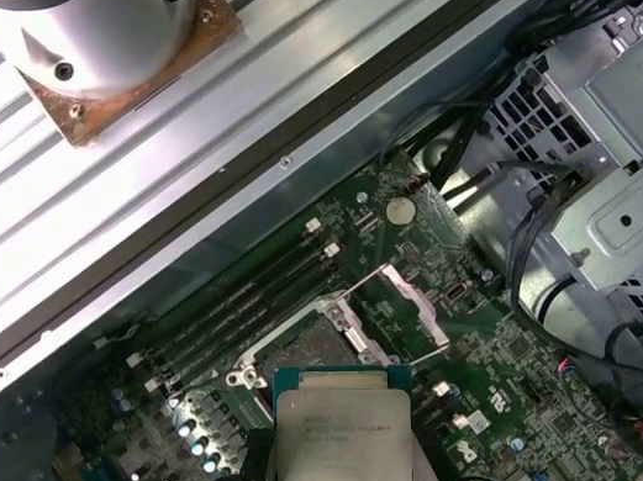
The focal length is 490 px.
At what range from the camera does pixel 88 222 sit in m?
0.360

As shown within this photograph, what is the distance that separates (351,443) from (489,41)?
0.197m

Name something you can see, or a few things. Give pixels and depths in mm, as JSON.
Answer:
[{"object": "cpu", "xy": [340, 454], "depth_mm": 151}]

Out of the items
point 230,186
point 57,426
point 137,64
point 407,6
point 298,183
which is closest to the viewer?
point 230,186

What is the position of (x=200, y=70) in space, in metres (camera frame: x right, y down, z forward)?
(-0.091, -0.128, 0.372)

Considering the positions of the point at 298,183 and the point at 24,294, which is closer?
the point at 298,183

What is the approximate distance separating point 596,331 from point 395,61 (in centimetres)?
26.1

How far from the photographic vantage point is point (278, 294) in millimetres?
334

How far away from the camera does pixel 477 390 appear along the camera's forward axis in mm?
328

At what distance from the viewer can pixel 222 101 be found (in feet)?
1.211

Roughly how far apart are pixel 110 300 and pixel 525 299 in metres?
0.278

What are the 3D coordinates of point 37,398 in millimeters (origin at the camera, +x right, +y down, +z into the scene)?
(-165, 92, 277)

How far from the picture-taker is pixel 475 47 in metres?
0.229

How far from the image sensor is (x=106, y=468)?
0.320 meters

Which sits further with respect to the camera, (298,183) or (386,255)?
(386,255)

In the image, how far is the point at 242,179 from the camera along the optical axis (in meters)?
0.192

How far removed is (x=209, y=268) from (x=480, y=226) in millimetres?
193

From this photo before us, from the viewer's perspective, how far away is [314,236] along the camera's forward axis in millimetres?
335
